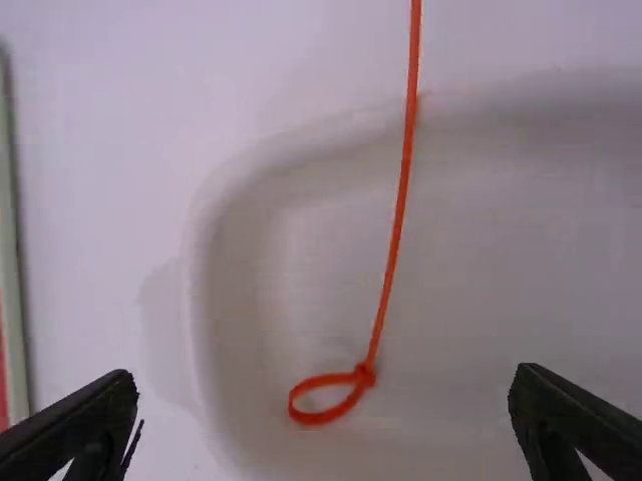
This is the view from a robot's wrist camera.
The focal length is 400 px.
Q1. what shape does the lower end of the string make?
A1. a small teardrop-like loop

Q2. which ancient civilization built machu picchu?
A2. the inca

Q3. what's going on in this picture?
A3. a thin red-orange cord with a knotted loop at its end hangs over or lies in a whitish container on a pale surface, with dark gripper tips at the lower corners.

Q4. Which has the larger distance to the camera, point column 534, row 141 or point column 375, row 72?
A4. point column 375, row 72

